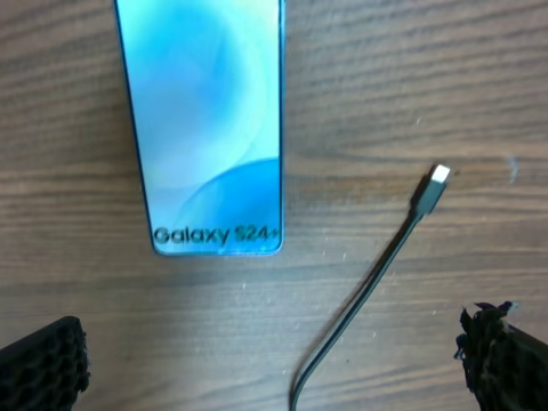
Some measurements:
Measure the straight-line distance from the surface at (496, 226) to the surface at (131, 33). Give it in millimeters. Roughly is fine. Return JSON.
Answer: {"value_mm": 227}
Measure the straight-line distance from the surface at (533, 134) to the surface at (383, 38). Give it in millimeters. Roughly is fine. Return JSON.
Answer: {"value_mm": 101}
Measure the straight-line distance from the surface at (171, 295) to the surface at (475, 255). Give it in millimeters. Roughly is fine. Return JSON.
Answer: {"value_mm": 192}
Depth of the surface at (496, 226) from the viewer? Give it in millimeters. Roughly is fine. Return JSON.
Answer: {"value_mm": 226}
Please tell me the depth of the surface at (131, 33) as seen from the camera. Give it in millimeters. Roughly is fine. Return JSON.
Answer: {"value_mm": 166}
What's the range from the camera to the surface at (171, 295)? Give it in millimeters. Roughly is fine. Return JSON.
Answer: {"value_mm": 233}
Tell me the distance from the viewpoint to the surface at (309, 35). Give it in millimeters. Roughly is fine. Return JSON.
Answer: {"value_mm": 178}
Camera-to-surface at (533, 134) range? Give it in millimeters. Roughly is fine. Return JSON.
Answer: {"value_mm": 204}
